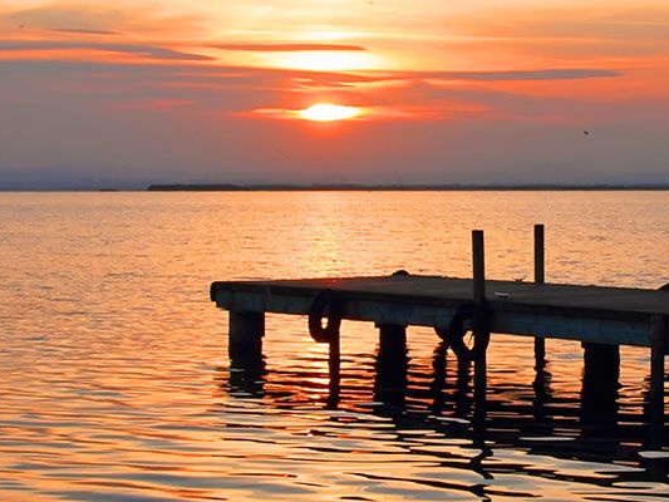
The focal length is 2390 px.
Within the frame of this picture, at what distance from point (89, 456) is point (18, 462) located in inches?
25.8

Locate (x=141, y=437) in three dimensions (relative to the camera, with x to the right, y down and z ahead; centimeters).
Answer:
(-156, 152, 1977)

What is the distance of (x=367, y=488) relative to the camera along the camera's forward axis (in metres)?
16.7

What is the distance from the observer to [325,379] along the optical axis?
82.2 ft

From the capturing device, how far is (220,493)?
16493mm

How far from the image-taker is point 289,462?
18.2 meters

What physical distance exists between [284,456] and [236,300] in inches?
345

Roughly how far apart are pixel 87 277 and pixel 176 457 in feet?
115

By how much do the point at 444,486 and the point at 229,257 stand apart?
55370 millimetres

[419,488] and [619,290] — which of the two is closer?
[419,488]

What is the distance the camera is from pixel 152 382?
25.0 metres

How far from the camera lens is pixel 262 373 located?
25906 mm

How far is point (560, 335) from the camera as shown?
22418 mm

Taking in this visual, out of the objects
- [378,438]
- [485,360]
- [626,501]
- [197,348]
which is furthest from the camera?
[197,348]

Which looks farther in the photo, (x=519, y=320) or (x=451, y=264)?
(x=451, y=264)

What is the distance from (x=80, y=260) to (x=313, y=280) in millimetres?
39241

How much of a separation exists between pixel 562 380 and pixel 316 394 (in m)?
2.78

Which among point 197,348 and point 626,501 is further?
point 197,348

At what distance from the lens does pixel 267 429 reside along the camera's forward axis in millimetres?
20430

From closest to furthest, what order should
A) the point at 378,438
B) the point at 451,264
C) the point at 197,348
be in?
the point at 378,438, the point at 197,348, the point at 451,264

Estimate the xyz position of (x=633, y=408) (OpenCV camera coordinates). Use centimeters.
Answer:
(274, 145, 2182)

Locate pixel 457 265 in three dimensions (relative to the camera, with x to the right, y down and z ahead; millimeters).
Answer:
(3434, 404, 66896)

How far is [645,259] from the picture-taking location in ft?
228
